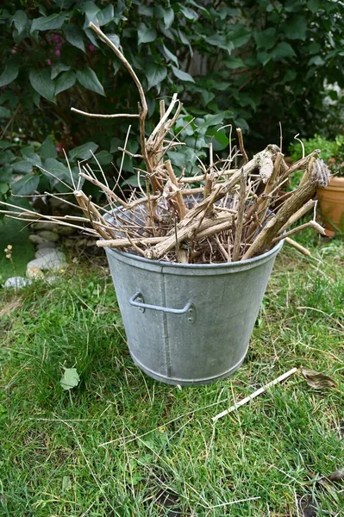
[request] how long the white stone @ x=49, y=261 in real life
Options: 4 inches | 3 inches
[reply] 4 inches
[request] Let me check the distance from the pale wooden stick on grass @ x=254, y=394 to the metal bucket handle @ x=166, y=309.
Options: 22 inches | 13 inches | 39 inches
[reply] 13 inches
[request] What distance is the galvanized metal bucket from the camera at?
Options: 30 inches | 59 inches | 42 inches
[reply] 42 inches
[request] Estimate the actual length of the bucket rim @ x=197, y=266.
Options: 25 inches | 13 inches
[reply] 13 inches
[request] Give the true size of the metal bucket handle along its longest axis.
Options: 11 inches | 22 inches | 5 inches | 46 inches
[reply] 5 inches
[request] What's the length of the vector from the white stone @ x=49, y=261 to the galvanized metal bucket @ x=190, y=314?
Options: 27 inches | 46 inches
[reply] 27 inches
[request] Say the depth of the bucket rim @ x=197, y=266.
Options: 55 inches | 39 inches
[reply] 39 inches
